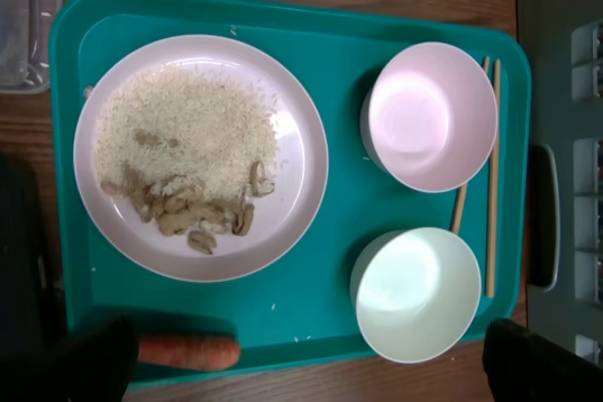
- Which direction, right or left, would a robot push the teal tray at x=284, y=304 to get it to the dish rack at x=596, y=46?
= right
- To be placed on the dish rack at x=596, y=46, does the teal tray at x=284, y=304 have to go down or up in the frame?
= up
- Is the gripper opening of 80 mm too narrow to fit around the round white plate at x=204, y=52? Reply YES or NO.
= YES
